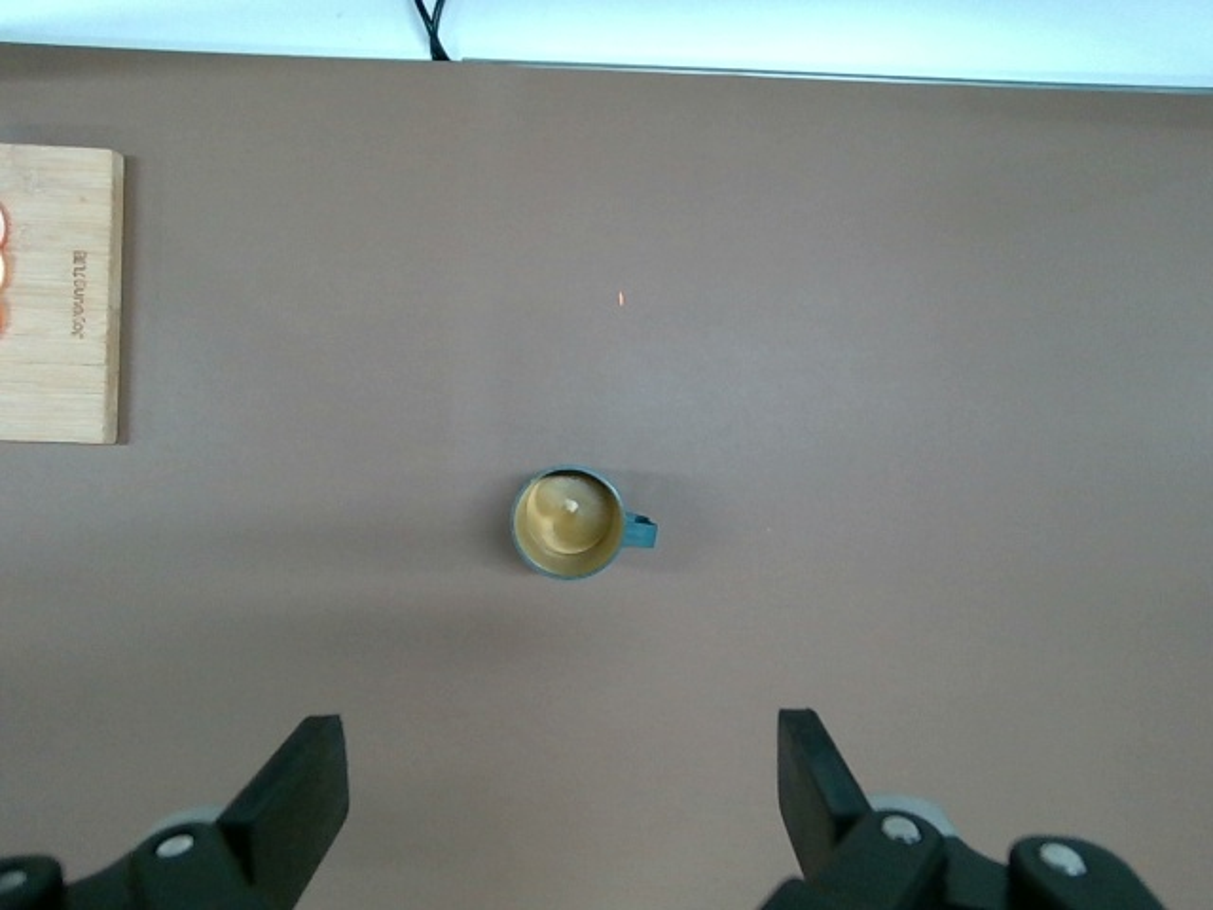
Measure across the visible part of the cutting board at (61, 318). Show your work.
Real size: about 23.5 cm
Edges: (61, 148), (61, 440)
Apparent size = 440 - 148 = 292 px
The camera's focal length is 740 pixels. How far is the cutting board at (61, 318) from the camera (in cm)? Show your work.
Depth = focal length * real size / apparent size = 740 * 23.5 / 292 = 59.6 cm
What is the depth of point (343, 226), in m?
0.609
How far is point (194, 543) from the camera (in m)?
0.608
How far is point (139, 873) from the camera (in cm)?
9.9
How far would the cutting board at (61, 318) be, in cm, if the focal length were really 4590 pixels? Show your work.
Depth = focal length * real size / apparent size = 4590 * 23.5 / 292 = 369.4 cm
